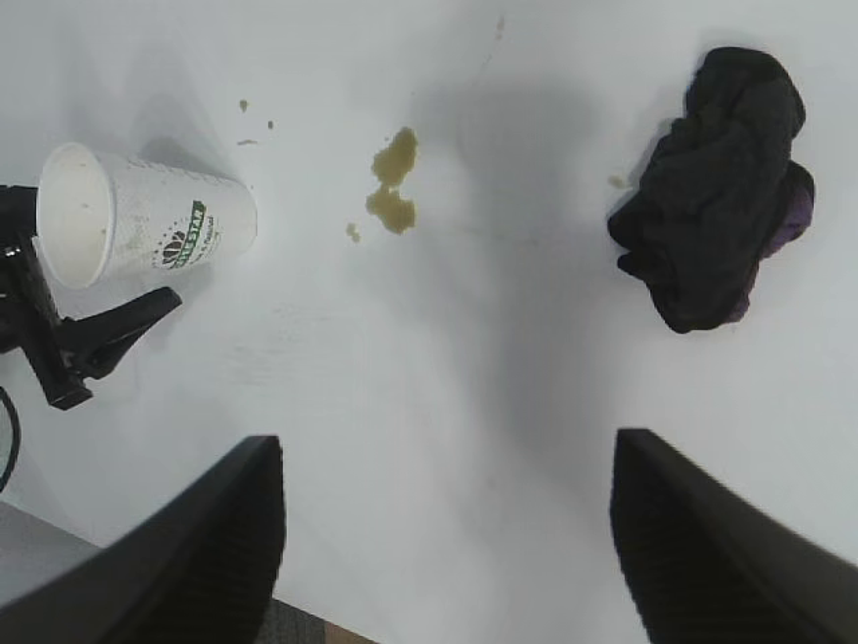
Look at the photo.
Turned a quarter turn counterclockwise, would the stain sit above the rag in the picture?
[A] yes [B] no

B

Is the stain's pixel column index in the image lower than the rag's?
[A] yes [B] no

A

Does the stain fall short of being as far from the camera as the rag?
[A] yes [B] no

B

Compared with the rag, does the stain need the focus ring turned more toward infinity?
[A] no [B] yes

B

